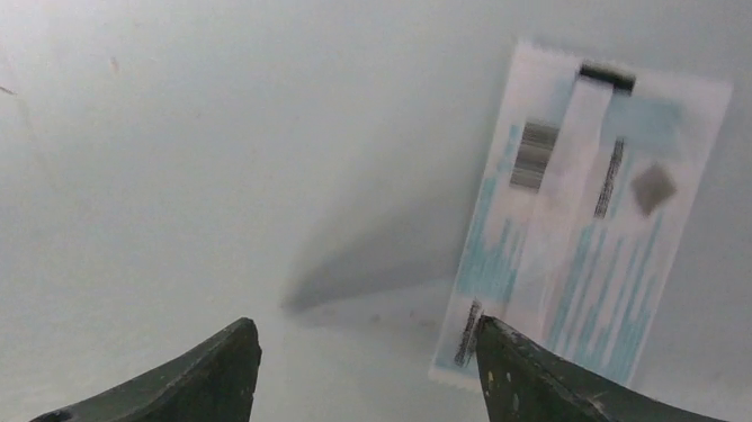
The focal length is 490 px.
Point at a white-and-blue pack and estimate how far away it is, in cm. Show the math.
Position in the image: (608, 127)
Endpoints: (476, 203), (673, 256)
Size in pixels = sqrt((673 - 476)^2 + (256 - 203)^2) = 204 px
True size: about 6.0 cm
Distance = focal length * true size / size in pixels = 490 * 6.0 / 204 = 14.4 cm
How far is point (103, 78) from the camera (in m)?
0.152
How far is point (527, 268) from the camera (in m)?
0.148
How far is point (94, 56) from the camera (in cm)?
15.1
